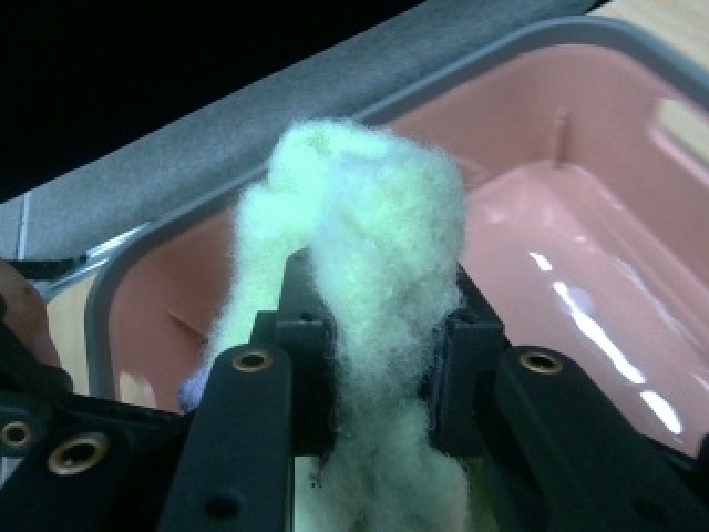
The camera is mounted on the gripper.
1. For this image, is the spot at 357,289 less than 0.03 m away from the camera?
nope
2. Find which of the spot at 273,240 and the spot at 674,280 lies farther from the camera.
The spot at 674,280 is the more distant one.
3. Distance from camera to the spot at 125,275: does it exceed 0.42 m?
nope
4. How far into the scene is the spot at 437,76, counting from the camera?
I'd estimate 0.223 m.
5. Find the depth of the spot at 125,269.
Depth: 0.226 m.
6. Work out how far the spot at 5,400 is from the camera's viewpoint.
The camera is 0.071 m from the spot at 5,400.
